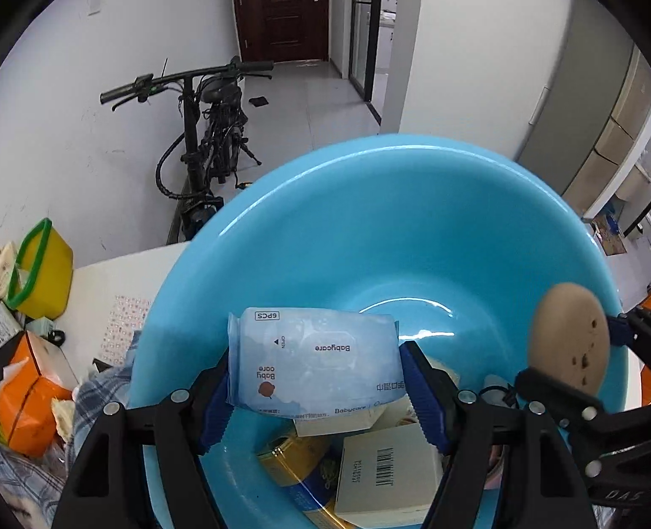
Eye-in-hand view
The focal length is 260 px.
further back: pixel (354, 150) or pixel (208, 199): pixel (208, 199)
pixel (254, 60) camera range (inches): 108.1
distance pixel (250, 100) to pixel (273, 260) (inches): 103.9
more distant: pixel (416, 249) or pixel (273, 260): pixel (416, 249)
pixel (250, 100)-pixel (461, 287) closer to camera: pixel (461, 287)
pixel (354, 150) distance from pixel (254, 60) (inches): 158.7
